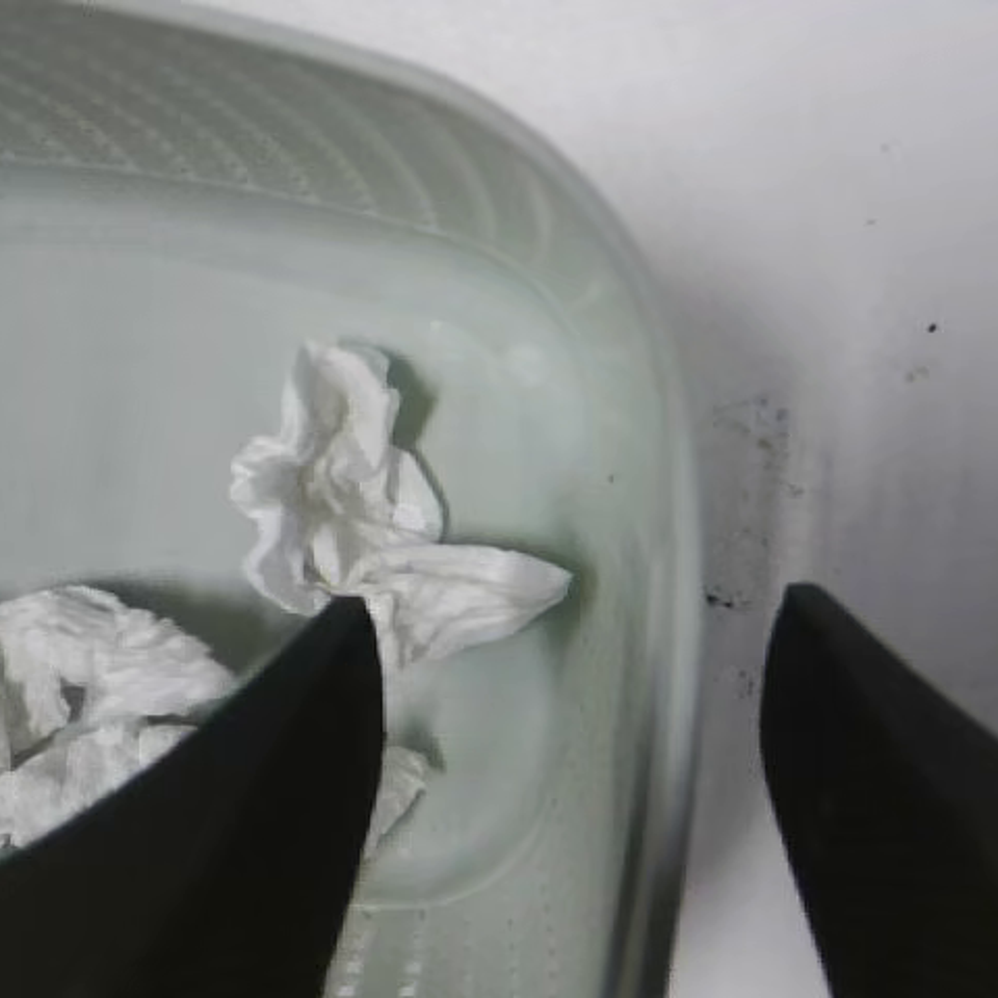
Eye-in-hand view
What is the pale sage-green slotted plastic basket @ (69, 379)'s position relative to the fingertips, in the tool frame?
Left: 90 mm / up: 10 mm / forward: 78 mm.
